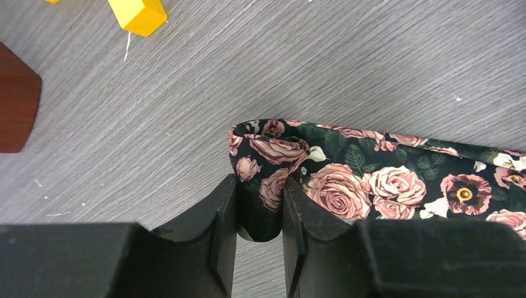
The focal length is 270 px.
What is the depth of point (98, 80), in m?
0.23
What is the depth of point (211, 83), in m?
0.20
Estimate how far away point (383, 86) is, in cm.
15.7
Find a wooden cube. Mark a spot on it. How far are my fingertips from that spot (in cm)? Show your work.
Where the fingertips would meet: pixel (257, 182), depth ≈ 14.9 cm
Wooden cube: pixel (20, 82), depth ≈ 24.3 cm
Ahead = object depth - fingertip depth = 24.3 - 14.9 = 9.4 cm
Right of the fingertips ≈ -21.9 cm
Down from the fingertips ≈ -8.0 cm
Distance = √(ahead² + right² + down²) = √(9.4² + (-21.9)² + (-8.0)²) = 25.1 cm
